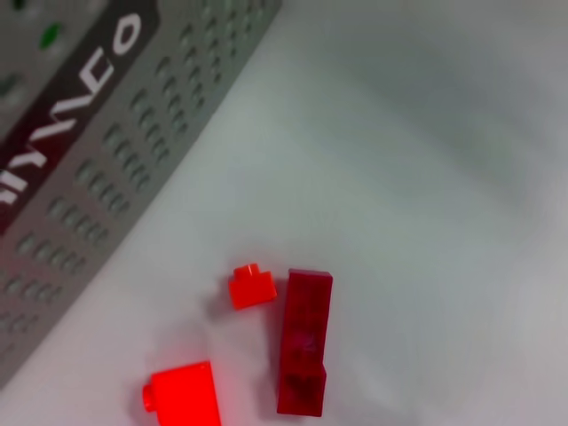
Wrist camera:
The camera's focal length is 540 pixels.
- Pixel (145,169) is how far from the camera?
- 16cm
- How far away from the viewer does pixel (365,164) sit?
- 21cm
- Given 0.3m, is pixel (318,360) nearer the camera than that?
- yes
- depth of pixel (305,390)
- 19cm
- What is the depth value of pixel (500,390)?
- 20cm
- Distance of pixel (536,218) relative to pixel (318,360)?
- 10cm
